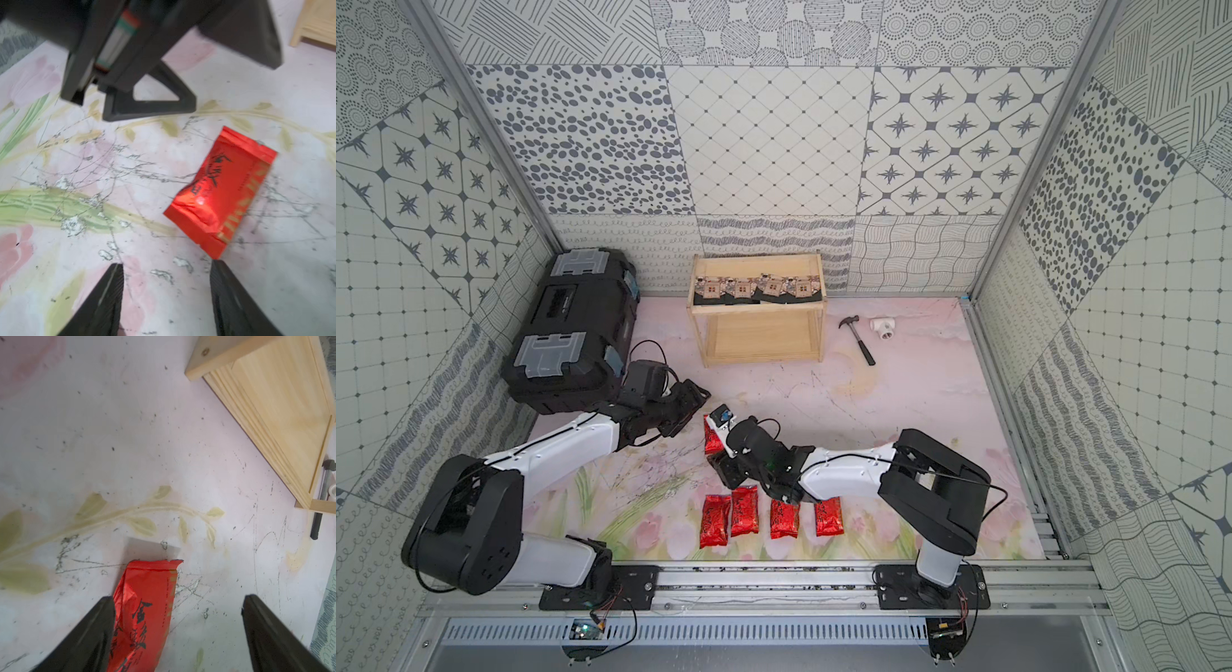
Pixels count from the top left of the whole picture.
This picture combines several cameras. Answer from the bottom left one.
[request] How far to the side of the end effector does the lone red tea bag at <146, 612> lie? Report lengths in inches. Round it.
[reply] left: 1
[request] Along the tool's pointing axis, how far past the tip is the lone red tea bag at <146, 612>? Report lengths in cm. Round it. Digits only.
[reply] 3
